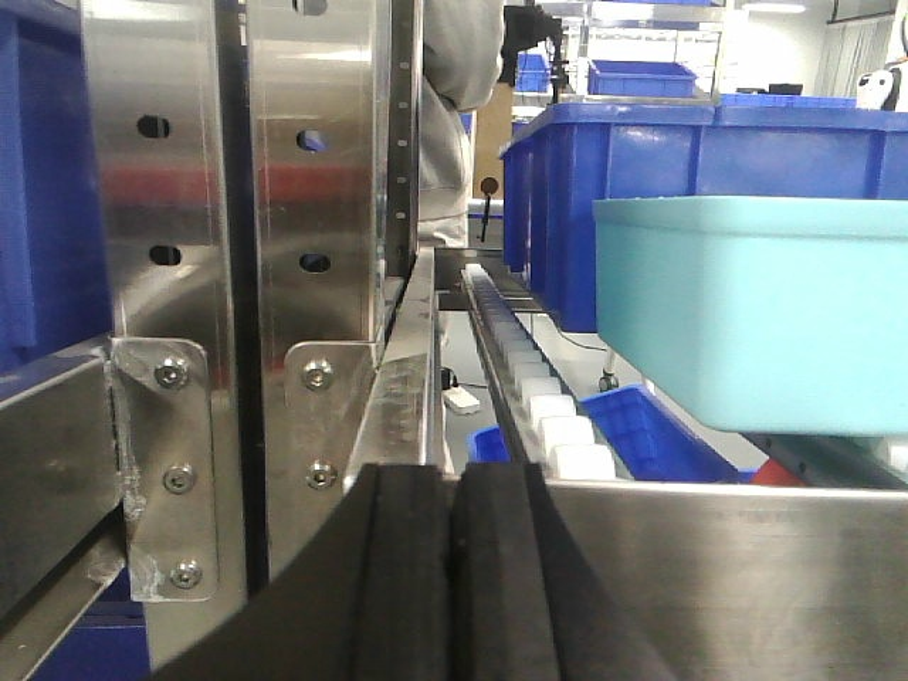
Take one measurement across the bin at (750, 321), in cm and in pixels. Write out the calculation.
Actual span ~ 10.7 cm
Edge pixels: (750, 197), (750, 432)
Span in the image = 432 - 197 = 235 px
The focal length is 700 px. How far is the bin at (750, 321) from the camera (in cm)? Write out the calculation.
Depth = focal length * actual span / span in the image = 700 * 10.7 / 235 = 31.9 cm
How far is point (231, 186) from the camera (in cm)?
26.6
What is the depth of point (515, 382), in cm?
36.4
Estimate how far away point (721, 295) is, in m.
0.309
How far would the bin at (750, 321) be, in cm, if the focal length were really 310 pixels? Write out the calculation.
Depth = focal length * actual span / span in the image = 310 * 10.7 / 235 = 14.1 cm
